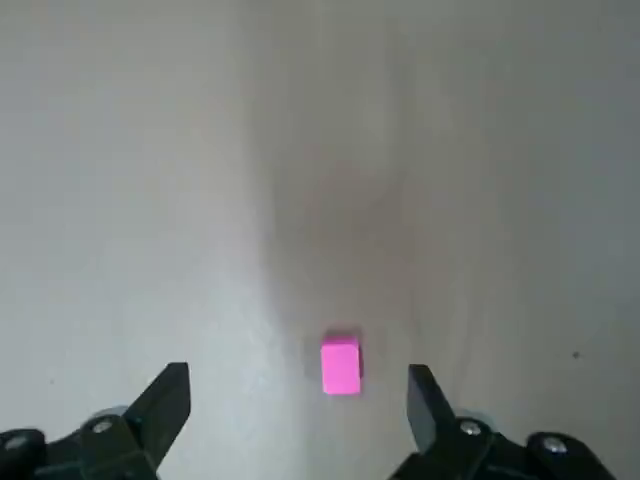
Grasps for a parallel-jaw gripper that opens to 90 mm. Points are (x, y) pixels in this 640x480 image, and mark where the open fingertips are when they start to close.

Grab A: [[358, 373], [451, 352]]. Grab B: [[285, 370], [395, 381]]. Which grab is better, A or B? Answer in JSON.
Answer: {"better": "B", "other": "finger_hits_object"}

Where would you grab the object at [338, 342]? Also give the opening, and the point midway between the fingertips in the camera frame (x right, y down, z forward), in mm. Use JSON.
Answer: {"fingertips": [[306, 361], [375, 361]], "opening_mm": 45, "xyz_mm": [12, 74, 248]}

